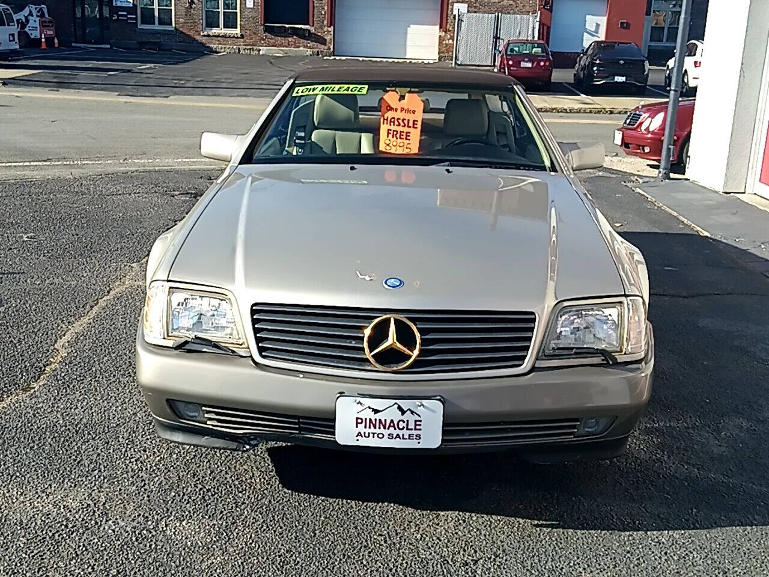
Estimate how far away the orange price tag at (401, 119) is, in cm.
469.5
